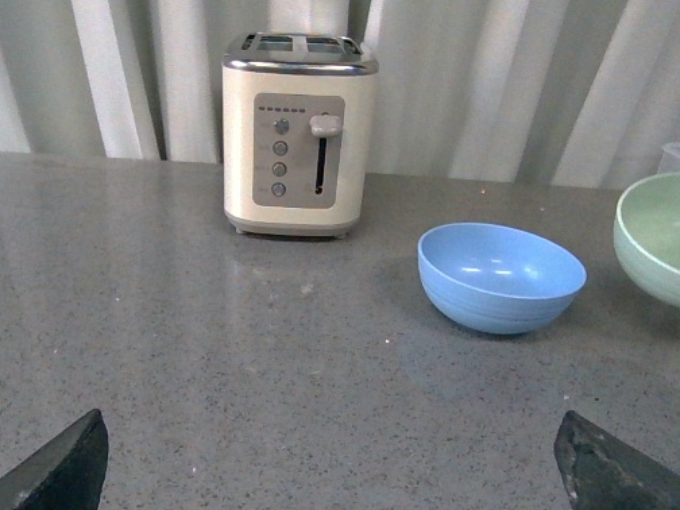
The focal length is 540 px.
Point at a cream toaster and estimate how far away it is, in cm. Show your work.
Pixel: (298, 92)
Endpoints: (224, 131), (368, 137)
Apparent span = √((368 − 224)² + (137 − 131)²) = 144 px
Physical span ≈ 14.2 cm
Depth = focal length × physical span / apparent span = 540 × 14.2 / 144 = 53.2 cm
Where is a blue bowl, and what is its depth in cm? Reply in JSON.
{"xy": [497, 278], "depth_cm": 50.6}
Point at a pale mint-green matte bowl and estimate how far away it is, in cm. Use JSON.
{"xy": [661, 215], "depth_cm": 47.8}
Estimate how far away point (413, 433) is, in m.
0.351
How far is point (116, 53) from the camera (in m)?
0.717
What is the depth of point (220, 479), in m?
0.314
